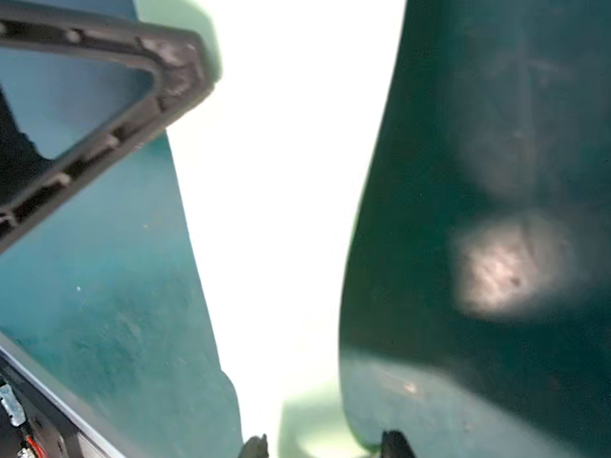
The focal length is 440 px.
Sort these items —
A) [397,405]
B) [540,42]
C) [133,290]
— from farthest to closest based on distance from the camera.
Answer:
[133,290], [397,405], [540,42]

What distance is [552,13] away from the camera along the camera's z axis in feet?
0.237

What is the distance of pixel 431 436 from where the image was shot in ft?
0.387

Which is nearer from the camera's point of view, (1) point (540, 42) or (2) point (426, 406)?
(1) point (540, 42)

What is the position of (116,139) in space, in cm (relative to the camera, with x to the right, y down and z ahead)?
(-4.9, -2.2, 11.5)

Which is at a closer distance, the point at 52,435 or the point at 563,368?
the point at 563,368

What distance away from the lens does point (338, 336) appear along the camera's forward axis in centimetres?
12.7

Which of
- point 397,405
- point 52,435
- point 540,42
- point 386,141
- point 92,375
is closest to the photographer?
point 540,42

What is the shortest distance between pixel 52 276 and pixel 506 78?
0.867ft

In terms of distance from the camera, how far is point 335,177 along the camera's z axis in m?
0.107

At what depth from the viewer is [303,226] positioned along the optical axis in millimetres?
118

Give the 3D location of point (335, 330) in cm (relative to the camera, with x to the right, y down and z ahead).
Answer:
(0.9, 2.6, 12.3)

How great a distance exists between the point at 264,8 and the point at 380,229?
0.056 metres

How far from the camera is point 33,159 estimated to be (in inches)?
4.79

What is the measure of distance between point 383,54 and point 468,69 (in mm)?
17

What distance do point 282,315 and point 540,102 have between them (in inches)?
3.40

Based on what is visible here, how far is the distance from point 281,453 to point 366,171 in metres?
0.072

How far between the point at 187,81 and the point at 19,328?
0.319 meters

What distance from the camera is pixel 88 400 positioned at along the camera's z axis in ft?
0.952

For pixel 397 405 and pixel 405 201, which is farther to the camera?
pixel 397 405

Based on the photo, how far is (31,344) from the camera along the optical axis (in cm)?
33.3

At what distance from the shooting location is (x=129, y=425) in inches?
10.12

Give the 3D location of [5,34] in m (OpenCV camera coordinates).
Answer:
(-0.070, -0.042, 0.101)
